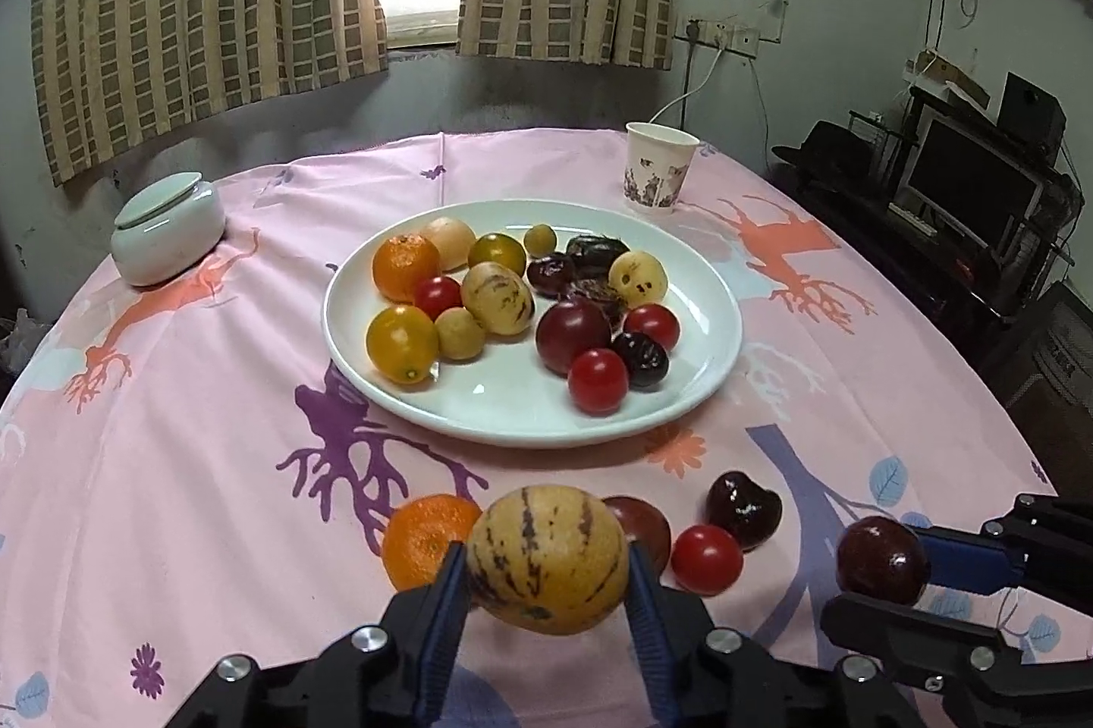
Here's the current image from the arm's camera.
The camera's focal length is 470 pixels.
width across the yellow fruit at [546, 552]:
3.8 cm
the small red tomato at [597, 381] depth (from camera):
21.9 cm
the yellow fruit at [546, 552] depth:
10.0 cm
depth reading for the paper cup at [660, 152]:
35.9 cm
